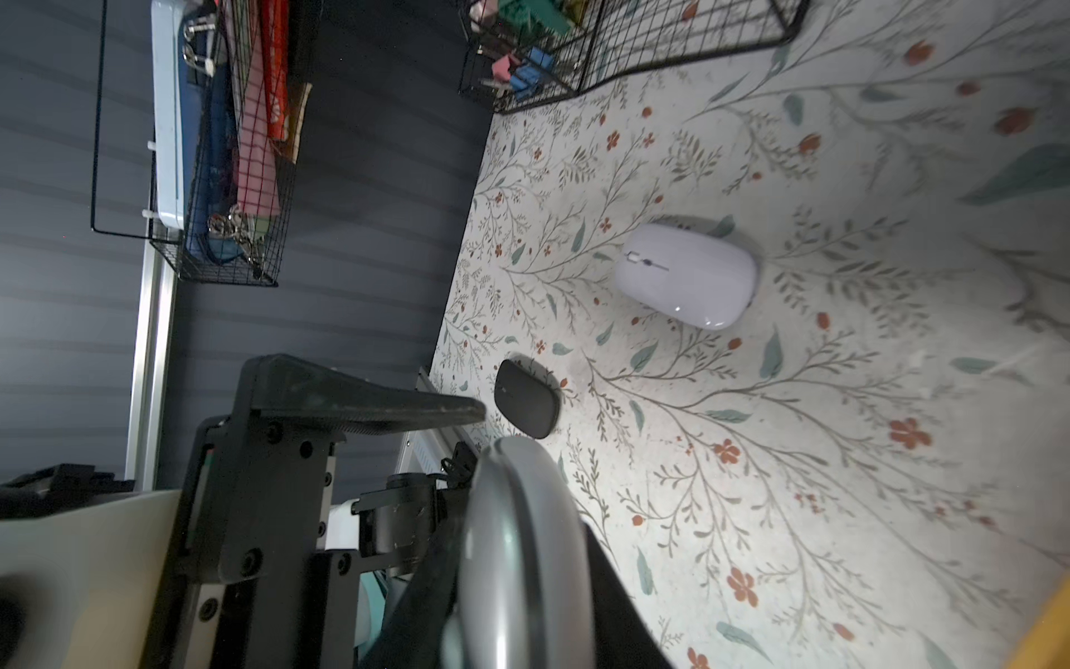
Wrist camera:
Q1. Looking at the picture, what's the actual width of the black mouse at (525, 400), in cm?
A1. Something like 5.5 centimetres.

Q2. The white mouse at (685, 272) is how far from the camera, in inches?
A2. Roughly 10.2 inches.

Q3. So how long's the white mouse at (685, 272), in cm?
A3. Best guess, 10.2 centimetres.

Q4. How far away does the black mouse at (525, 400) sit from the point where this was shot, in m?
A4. About 0.397 metres.

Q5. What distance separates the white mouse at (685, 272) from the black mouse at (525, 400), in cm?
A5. Close to 20.5 centimetres.

